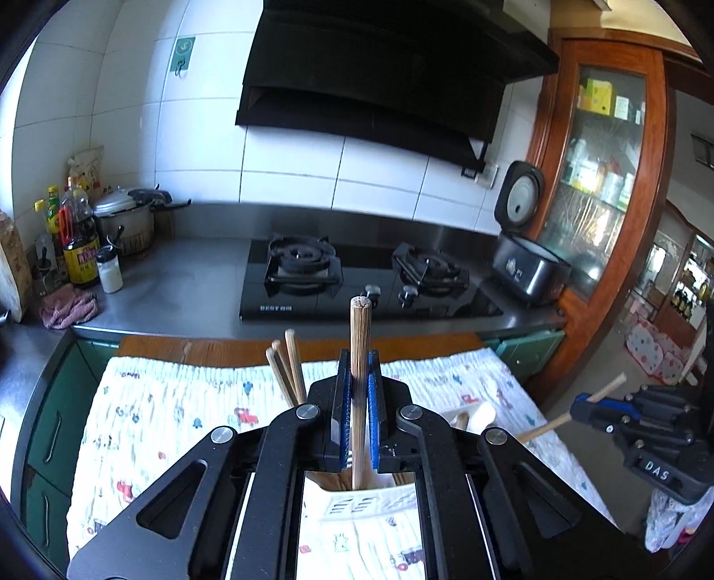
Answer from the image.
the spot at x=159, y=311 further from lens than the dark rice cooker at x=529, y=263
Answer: No.
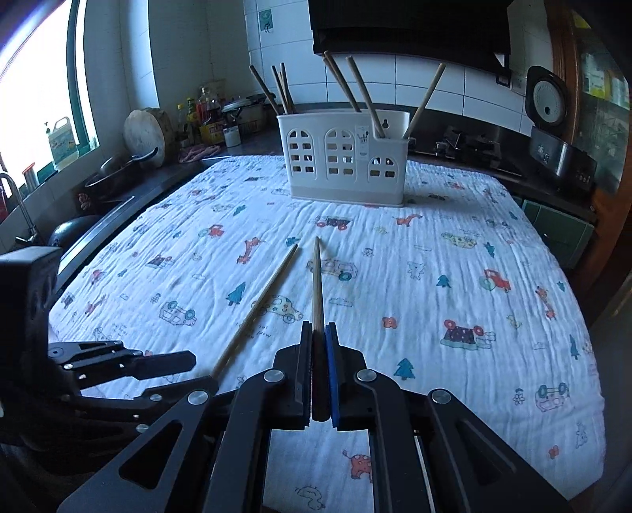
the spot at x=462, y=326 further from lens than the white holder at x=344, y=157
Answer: No.
